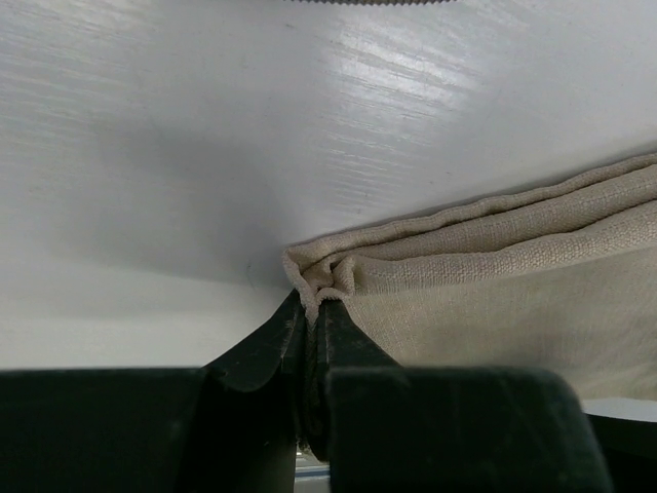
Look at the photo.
Operator: Depth order question: does pixel x=485, y=95 come after pixel x=313, y=239 going away from the camera? (Y/N)
Robot: N
Operator: does pixel x=341, y=167 sit further than 170 millimetres away from the lens
(Y/N)
Robot: N
Operator: Measure pixel x=485, y=95 to pixel x=11, y=171, straight line. Roughly is fine. Write numbers in words.
Robot: one hundred sixteen millimetres
Operator: How far does the camera sit from pixel x=415, y=43? Roughly is fine. Write numbers in words.
Robot: eighty-six millimetres
Operator: i need the depth for pixel x=11, y=171
Roughly is fine. Write numbers in words.
Robot: ninety-five millimetres
Operator: I need to know if pixel x=350, y=416 is closer than 20 millimetres to the camera. (Y/N)
Robot: N
Operator: How far are pixel x=313, y=239 and pixel x=350, y=416 from each other? Roughly is fine. Write numbers in words.
Robot: one hundred millimetres
